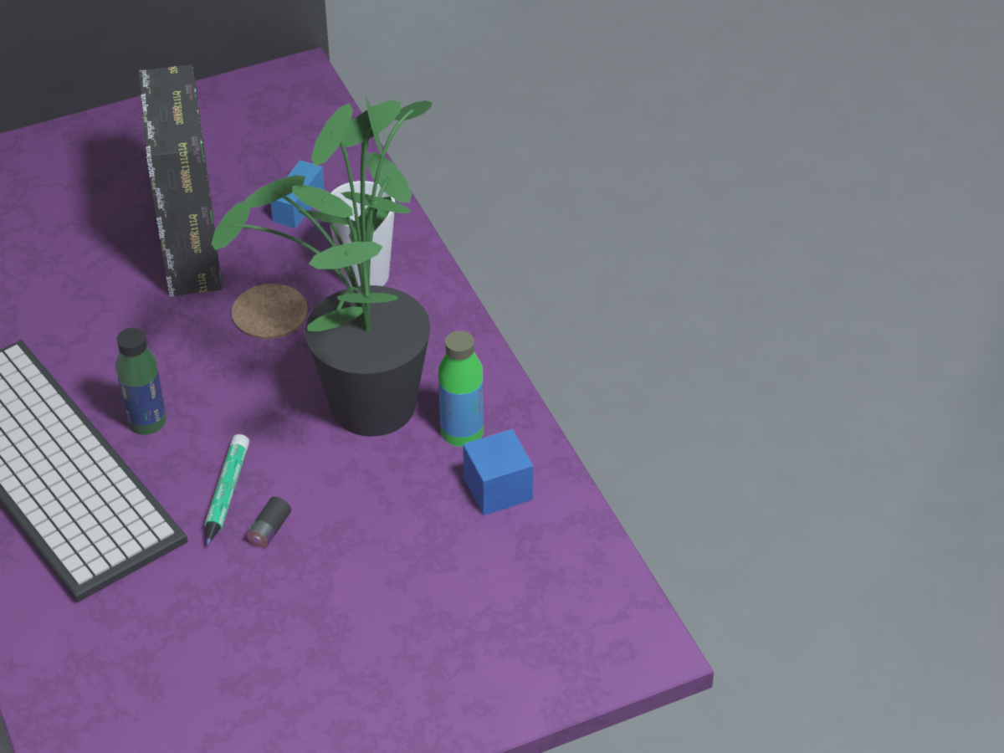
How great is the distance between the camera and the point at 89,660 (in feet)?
6.777

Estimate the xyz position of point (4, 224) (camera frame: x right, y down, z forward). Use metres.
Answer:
(-0.595, -0.182, 2.507)

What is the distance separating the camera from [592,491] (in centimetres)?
221.4

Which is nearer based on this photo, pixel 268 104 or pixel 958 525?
pixel 268 104

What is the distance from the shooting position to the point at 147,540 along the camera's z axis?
214.9 cm

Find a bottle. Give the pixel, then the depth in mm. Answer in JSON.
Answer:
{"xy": [460, 391], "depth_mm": 2196}

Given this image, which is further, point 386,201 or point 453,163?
point 453,163

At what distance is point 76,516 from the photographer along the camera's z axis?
2171mm

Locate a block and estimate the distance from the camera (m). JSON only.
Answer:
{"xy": [498, 472], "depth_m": 2.159}

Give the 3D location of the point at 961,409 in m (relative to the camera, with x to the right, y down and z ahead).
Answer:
(0.692, 0.050, 3.154)

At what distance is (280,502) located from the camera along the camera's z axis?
217.2 centimetres

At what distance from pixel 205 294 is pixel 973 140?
1663 millimetres

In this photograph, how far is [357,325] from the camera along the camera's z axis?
2.218 metres

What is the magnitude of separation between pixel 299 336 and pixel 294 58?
0.510 m

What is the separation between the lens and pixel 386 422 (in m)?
2.252

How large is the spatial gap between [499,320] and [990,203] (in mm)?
858

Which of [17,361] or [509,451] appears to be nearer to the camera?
[509,451]

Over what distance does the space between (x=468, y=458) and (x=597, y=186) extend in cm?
140.0

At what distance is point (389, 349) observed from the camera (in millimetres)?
2194
